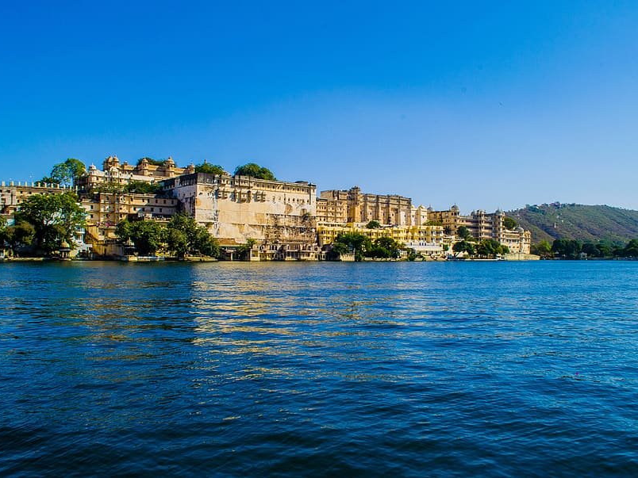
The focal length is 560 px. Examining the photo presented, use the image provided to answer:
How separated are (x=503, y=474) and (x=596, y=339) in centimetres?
1216

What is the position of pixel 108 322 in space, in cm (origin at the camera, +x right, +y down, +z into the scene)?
(-732, 290, 1972)

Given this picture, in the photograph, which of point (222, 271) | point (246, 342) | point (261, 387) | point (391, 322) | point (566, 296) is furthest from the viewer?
point (222, 271)

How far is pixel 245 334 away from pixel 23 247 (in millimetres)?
70635

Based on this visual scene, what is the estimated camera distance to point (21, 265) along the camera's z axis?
63995 mm

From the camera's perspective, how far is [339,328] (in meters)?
19.0

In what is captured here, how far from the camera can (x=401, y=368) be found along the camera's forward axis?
1292 cm

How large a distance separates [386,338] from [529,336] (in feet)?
15.8

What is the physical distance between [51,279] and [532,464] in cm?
4050

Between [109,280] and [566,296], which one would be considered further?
[109,280]

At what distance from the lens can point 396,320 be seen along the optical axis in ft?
70.0

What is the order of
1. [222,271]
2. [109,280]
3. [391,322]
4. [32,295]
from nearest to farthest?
1. [391,322]
2. [32,295]
3. [109,280]
4. [222,271]

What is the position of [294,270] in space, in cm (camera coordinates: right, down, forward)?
(-280, 370, 6554)

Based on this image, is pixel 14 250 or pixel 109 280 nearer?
pixel 109 280

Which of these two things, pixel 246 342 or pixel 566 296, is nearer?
pixel 246 342

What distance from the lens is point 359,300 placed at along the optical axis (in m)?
29.9

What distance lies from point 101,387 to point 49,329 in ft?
27.7

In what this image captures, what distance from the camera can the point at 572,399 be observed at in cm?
1056

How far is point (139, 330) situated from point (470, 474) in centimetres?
1339

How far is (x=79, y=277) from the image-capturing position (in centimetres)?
4377

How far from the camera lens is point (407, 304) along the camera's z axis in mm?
27525

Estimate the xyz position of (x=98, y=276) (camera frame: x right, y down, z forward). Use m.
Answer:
(-18.03, 3.05, 46.30)

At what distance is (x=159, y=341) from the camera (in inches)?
634
